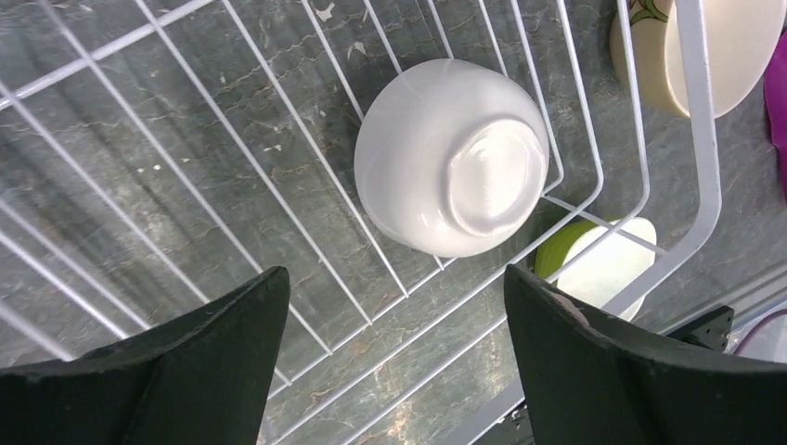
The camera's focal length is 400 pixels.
Suppose two copies of the dish rack at <47, 254> slid sideways at the same speed in opposite directions. Which way, right or left, is the one that exits the photo first going?
Options: left | right
Answer:
left
Where should a robot be, right or left of the dish rack at <47, 254>, to pull it away from the side edge of the picture it's nearest?
Options: right | left
Answer:
right
